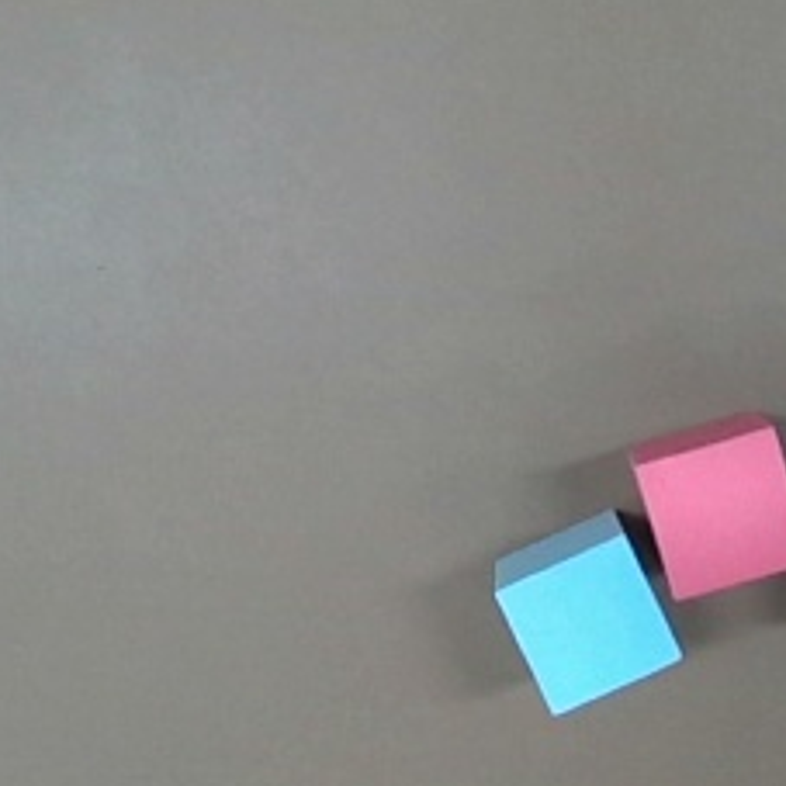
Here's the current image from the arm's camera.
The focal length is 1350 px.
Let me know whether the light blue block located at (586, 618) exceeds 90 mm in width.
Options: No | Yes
No
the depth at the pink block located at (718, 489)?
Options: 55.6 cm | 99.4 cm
55.6 cm
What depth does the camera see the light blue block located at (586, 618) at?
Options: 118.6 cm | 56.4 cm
56.4 cm
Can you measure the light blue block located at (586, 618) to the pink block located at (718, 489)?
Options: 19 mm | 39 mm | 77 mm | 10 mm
77 mm
